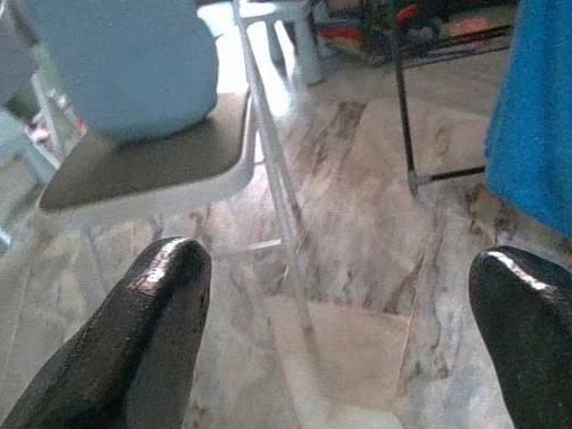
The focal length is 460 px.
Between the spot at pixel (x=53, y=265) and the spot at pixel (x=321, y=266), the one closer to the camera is the spot at pixel (x=321, y=266).
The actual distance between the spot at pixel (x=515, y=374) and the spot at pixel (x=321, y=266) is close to 96 centimetres.
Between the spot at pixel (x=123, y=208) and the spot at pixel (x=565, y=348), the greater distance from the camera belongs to the spot at pixel (x=123, y=208).
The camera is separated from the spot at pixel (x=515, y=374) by 8 centimetres.
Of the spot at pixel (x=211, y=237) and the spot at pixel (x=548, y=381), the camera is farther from the spot at pixel (x=211, y=237).
